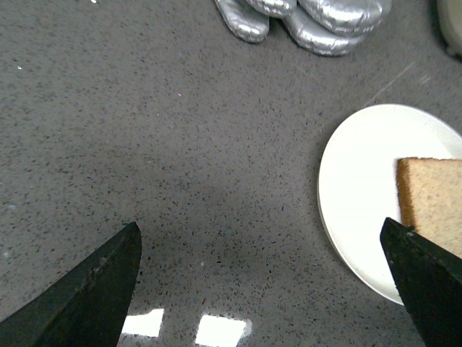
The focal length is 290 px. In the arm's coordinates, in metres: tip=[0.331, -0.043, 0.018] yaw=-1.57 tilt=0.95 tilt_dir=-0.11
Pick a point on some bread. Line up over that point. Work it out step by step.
Bread: pixel (429, 182)
Going straight down, the gripper lands at: (213, 270)
Offset right in the image ≈ 0.200 m
Offset up in the image ≈ 0.084 m
Image right, in the arm's axes = (cos(yaw), sin(yaw)) = (cos(-1.57), sin(-1.57)) = (0.001, -1.000)
Image up, in the arm's axes = (-sin(yaw), cos(yaw)) = (1.000, 0.001)
Move = offset right × image right + offset up × image up = 0.200 × (0.001, -1.000) + 0.084 × (1.000, 0.001) = (0.084, -0.200) m
Target = tip + move = (0.331, -0.043) + (0.084, -0.200) = (0.415, -0.243) m
Length of the move = √(0.084² + (-0.200)²) = 0.217 m
Already lined up (within 0.02 m)? 0.217 ≥ 0.02, so no
